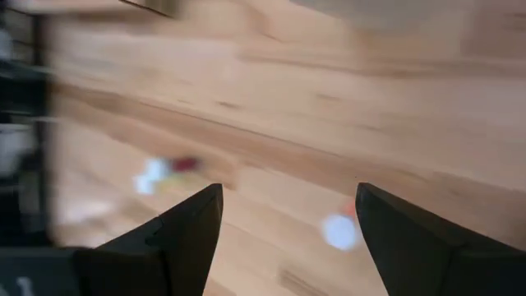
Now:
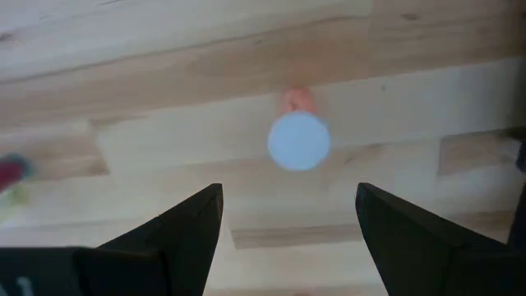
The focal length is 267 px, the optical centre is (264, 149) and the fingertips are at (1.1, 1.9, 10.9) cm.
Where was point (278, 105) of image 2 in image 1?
[346, 205]
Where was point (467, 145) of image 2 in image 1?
out of view
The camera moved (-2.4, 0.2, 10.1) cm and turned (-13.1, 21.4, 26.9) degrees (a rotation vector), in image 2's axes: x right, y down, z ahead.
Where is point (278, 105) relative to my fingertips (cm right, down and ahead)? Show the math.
In image 1: (346, 205)
Lens distortion: small
With the camera's turn undone = (346, 205) rotated by (13.1, -21.4, -26.9) degrees = (248, 125)
Disparity in x = 248 - 278 = -30 px
Pixels from centre = 248 - 264 = -16 px
Depth = (focal length * move right - pixels from centre * move ahead) / disparity = (267 * (-2.4) - (-16) * 10.1) / (-30) = (-640.8 - (-161.6)) / (-30) = -479.2 / (-30) = 16.0 cm
Right of the camera = (x - centre x) * depth / focal length = (278 - 264) * 16.0 / 267 = 0.8 cm
Down from the camera = (y - centre y) * depth / focal length = (105 - 149) * 16.0 / 267 = -2.6 cm
Offset = (right, down, depth) - fingertips = (0.8, -2.6, 16.0) - (1.1, 1.9, 10.9) = (-0.3, -4.5, 5.1) cm
Between the fingers? no
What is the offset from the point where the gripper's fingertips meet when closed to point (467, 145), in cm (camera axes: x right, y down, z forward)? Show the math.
In image 1: out of view, so can't triangulate
Depth ≈ 16.5 cm
Right of the camera ≈ 12.7 cm
Down from the camera ≈ -0.2 cm
Offset = (right, down, depth) - fingertips = (12.7, -0.2, 16.5) - (1.1, 1.9, 10.9) = (11.6, -2.1, 5.6) cm
Between the fingers? no
